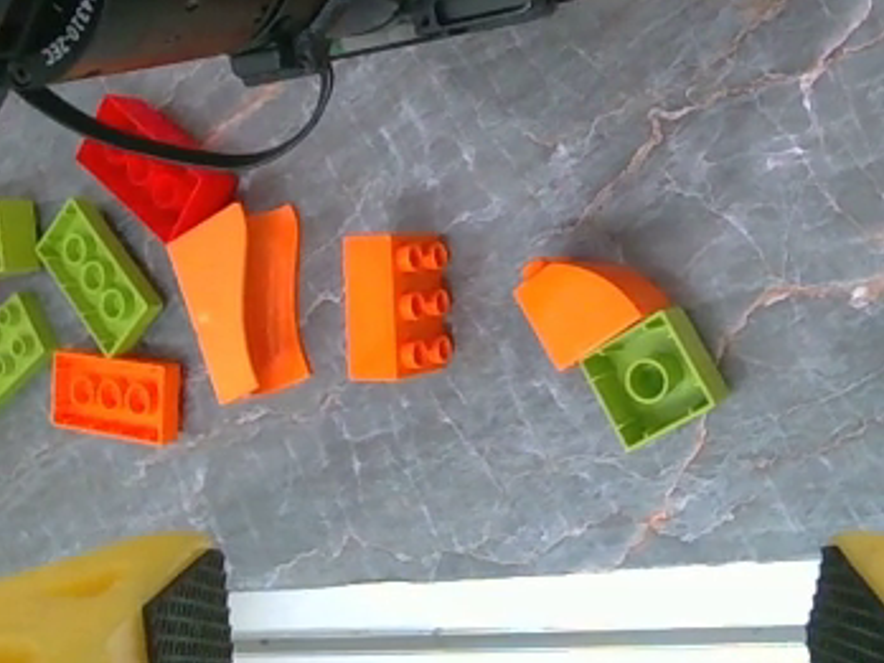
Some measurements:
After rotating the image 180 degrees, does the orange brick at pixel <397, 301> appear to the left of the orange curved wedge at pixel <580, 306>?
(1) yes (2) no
(2)
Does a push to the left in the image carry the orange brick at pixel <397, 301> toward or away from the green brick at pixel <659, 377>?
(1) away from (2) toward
(1)
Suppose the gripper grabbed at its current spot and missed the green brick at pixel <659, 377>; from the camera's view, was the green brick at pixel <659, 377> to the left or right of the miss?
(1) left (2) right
(2)
